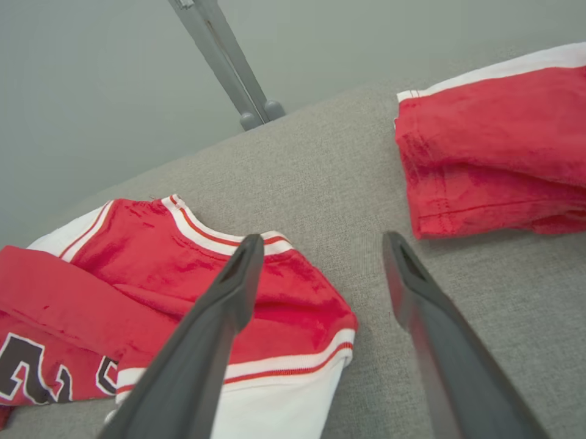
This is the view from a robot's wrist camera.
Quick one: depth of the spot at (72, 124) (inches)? 25.6 inches
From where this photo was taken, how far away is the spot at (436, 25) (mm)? 551 millimeters
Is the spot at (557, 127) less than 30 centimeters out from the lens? Yes
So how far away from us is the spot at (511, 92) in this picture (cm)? 16.6 centimeters
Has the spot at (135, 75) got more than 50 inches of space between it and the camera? No
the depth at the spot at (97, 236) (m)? 0.273 meters
